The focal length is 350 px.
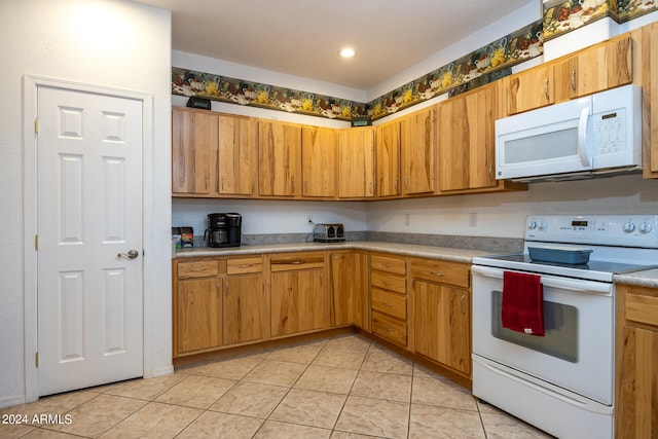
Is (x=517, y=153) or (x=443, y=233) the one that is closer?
(x=517, y=153)

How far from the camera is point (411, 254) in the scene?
285 centimetres

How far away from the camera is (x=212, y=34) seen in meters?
3.02

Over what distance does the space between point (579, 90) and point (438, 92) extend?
1.54m

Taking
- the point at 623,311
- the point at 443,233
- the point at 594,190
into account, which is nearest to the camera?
the point at 623,311

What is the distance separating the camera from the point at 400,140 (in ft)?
11.1

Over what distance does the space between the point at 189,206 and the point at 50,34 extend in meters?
1.60

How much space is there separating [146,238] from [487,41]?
3198mm

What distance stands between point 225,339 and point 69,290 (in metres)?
1.20

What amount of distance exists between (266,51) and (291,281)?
2.22 metres

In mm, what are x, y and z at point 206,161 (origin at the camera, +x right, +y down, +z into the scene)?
(-1106, -518, 3109)

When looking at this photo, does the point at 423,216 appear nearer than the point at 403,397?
No

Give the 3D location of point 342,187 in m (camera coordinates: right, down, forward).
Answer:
(0.15, -0.35, 3.81)

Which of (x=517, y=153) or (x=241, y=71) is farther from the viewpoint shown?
(x=241, y=71)

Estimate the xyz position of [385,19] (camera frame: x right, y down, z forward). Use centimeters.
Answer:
(45, -162, 279)

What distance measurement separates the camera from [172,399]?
230 cm

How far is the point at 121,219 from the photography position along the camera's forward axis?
99.3 inches

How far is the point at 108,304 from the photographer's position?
97.5 inches

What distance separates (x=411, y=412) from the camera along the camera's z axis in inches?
84.0

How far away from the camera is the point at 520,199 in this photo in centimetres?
264

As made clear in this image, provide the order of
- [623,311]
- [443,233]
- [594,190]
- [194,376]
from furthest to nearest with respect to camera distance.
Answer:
1. [443,233]
2. [194,376]
3. [594,190]
4. [623,311]

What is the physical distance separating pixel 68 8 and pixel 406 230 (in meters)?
3.35

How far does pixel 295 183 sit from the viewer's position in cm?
358
